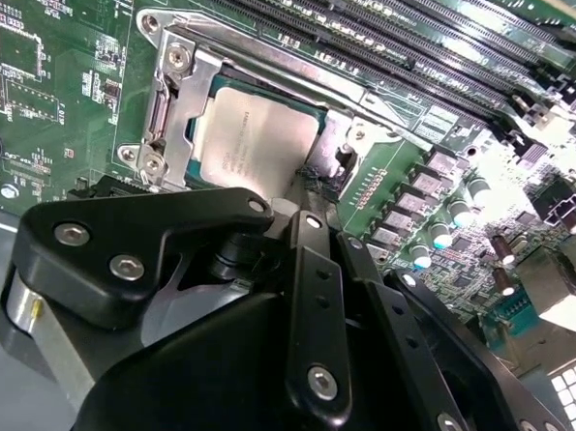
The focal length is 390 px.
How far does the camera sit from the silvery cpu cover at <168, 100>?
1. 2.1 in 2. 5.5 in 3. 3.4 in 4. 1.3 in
2
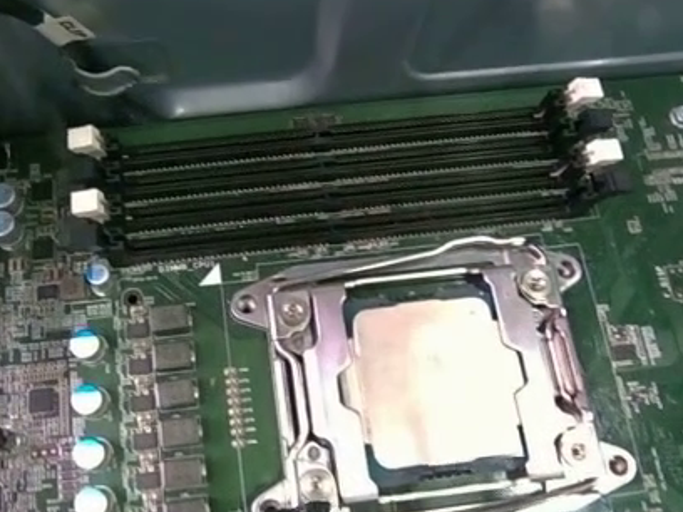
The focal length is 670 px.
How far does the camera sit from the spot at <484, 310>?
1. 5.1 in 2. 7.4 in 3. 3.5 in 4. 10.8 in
2
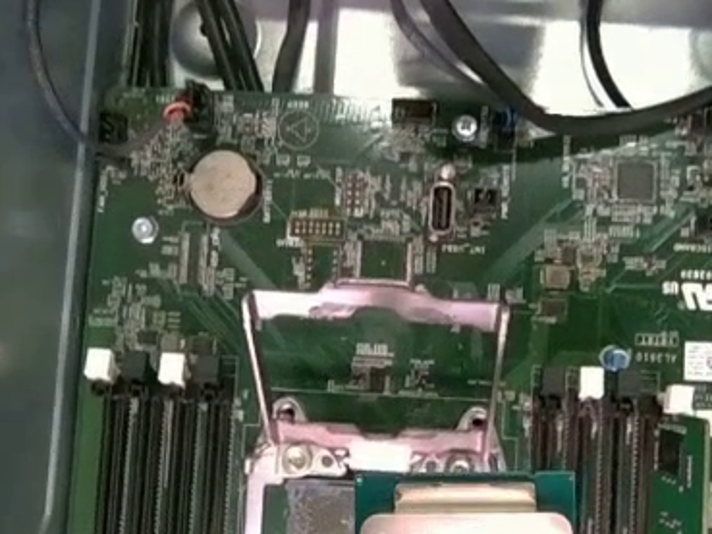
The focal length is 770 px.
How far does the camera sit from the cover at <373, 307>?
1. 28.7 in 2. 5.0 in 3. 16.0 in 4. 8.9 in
4
